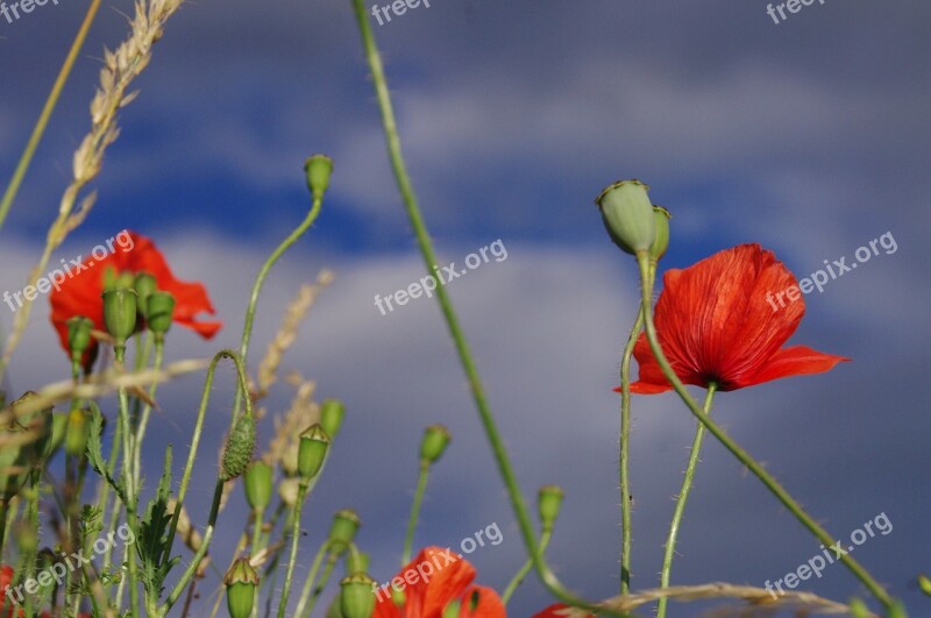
<question>need width of the red poppy flower seen at <729, 324></question>
<answer>52 mm.</answer>
<question>Tell me the width of the green seed pod seen at <629, 215> in the real world.</question>
<answer>12 mm.</answer>
<question>What is the longest measurement of the green seed pod seen at <629, 215>?</question>
<answer>17 mm.</answer>
